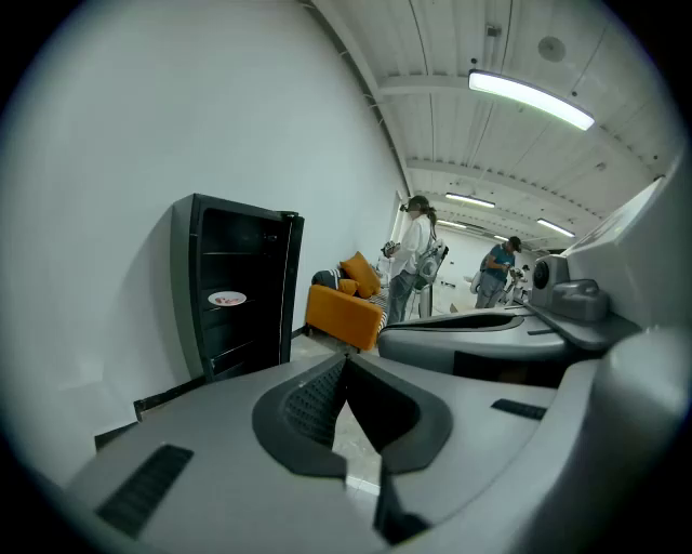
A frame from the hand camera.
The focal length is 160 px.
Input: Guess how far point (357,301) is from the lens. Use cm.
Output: 131.2
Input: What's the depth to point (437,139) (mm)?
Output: 1968
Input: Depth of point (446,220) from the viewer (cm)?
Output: 421.3
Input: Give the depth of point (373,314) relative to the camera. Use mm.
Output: 1252
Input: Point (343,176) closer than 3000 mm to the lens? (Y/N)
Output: Y.
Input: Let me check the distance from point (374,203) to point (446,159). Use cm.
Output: 184.7
